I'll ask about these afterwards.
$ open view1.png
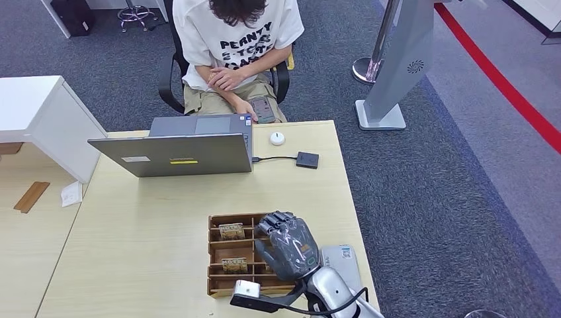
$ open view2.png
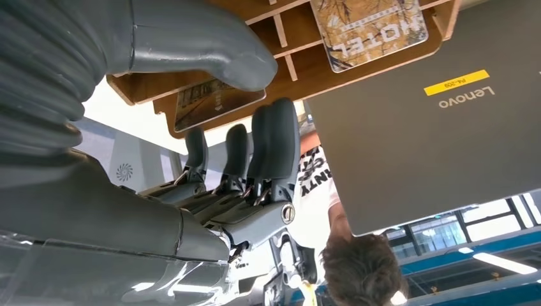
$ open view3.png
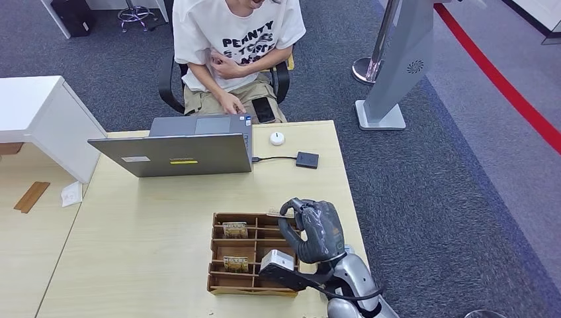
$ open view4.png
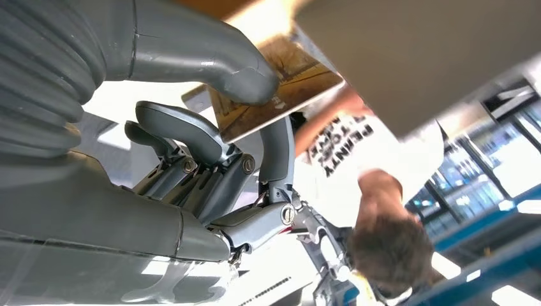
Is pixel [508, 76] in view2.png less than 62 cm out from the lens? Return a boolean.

True

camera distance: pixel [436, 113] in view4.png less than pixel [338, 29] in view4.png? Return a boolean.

True

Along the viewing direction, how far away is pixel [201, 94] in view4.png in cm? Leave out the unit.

43.7

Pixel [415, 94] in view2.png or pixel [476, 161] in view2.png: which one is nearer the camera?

pixel [476, 161] in view2.png

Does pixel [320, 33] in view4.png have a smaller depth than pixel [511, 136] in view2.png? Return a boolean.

False

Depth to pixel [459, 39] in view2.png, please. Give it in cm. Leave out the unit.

33.3

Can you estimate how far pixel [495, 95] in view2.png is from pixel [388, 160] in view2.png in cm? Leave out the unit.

13.2

